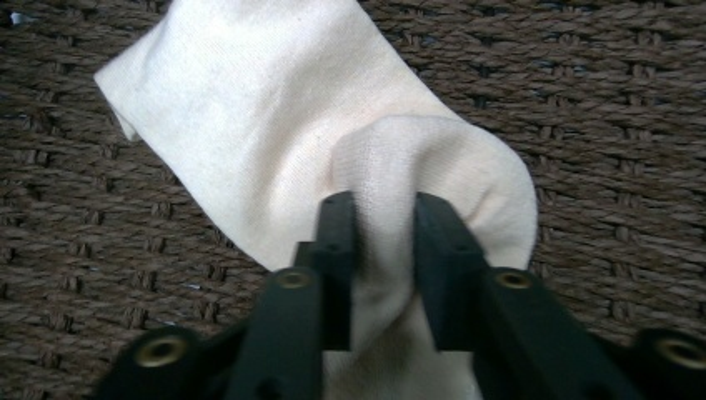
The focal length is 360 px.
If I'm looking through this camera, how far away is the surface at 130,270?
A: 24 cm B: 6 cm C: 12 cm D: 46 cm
C: 12 cm
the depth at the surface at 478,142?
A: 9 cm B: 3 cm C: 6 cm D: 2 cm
A: 9 cm
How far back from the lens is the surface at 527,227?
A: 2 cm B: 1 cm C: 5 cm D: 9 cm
D: 9 cm
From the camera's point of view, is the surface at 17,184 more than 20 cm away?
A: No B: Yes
A: No
